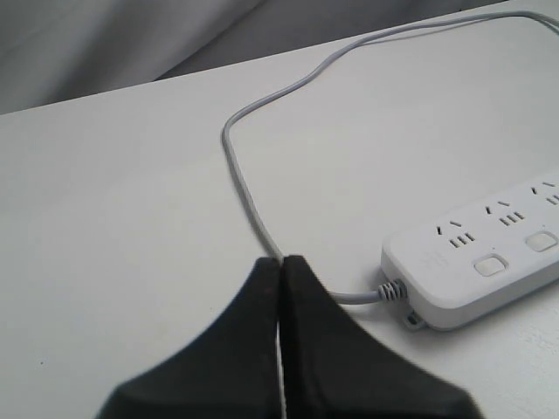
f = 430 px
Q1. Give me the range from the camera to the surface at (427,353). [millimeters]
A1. 260 millimeters

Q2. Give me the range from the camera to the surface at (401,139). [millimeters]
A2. 422 millimeters

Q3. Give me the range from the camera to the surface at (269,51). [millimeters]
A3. 789 millimeters

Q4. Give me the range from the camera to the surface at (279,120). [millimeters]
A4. 475 millimeters

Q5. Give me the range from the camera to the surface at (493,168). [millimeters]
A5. 376 millimeters

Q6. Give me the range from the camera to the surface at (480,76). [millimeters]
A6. 494 millimeters

